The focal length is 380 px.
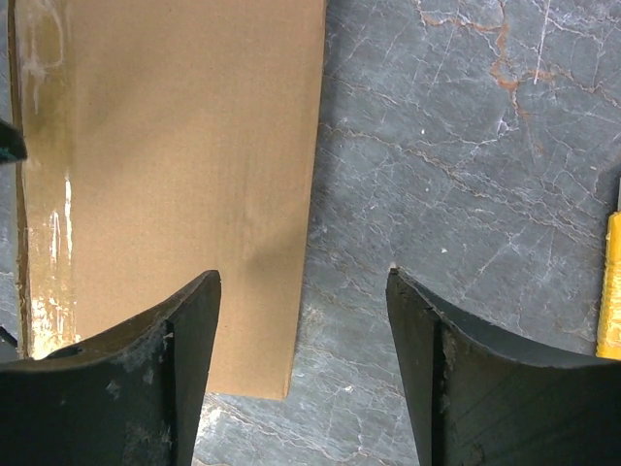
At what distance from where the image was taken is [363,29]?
18.3 cm

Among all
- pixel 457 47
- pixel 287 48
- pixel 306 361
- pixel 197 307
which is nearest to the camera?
pixel 197 307

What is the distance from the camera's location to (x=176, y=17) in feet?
0.51

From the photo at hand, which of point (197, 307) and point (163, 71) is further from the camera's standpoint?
point (163, 71)

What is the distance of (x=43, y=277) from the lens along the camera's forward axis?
18.2 centimetres

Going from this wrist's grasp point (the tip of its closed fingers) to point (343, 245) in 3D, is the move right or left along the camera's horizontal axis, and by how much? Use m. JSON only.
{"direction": "right", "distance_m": 0.021}

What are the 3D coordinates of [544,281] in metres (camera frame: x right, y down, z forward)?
(0.126, 0.025, 0.200)

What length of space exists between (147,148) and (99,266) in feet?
0.20

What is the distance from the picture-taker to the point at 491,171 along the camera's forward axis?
19.1 cm

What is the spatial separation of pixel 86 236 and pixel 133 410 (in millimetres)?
131

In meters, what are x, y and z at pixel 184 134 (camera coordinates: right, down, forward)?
(-0.054, -0.043, 0.166)

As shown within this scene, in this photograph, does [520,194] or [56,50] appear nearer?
[56,50]

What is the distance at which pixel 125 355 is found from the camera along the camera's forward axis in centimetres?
7.2

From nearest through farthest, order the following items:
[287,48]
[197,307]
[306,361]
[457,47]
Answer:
[197,307] → [287,48] → [457,47] → [306,361]

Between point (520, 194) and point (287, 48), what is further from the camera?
point (520, 194)

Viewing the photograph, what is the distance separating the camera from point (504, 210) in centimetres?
19.5

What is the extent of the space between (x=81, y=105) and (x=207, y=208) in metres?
0.07

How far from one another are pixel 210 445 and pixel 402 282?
0.596 ft

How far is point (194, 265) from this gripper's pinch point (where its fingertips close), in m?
0.06

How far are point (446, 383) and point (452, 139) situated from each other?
0.449 ft

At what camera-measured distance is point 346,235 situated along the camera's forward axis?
0.20 metres

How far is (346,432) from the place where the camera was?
0.23 meters

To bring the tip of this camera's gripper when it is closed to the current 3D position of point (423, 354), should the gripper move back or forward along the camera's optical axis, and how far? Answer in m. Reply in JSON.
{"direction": "back", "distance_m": 0.045}

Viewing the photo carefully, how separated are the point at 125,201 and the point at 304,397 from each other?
14.7 centimetres

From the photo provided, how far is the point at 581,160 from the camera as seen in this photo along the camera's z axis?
18.7 cm

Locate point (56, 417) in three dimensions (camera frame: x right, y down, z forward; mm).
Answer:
(-36, 27, 54)

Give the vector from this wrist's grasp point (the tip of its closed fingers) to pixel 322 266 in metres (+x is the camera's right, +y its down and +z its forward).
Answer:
(0.010, 0.000, 0.058)
